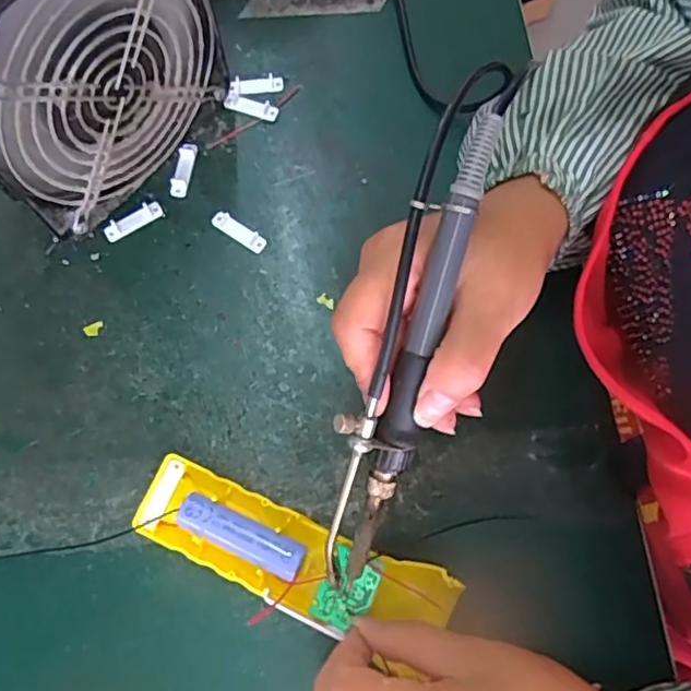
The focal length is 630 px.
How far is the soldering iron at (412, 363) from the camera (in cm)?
25.5
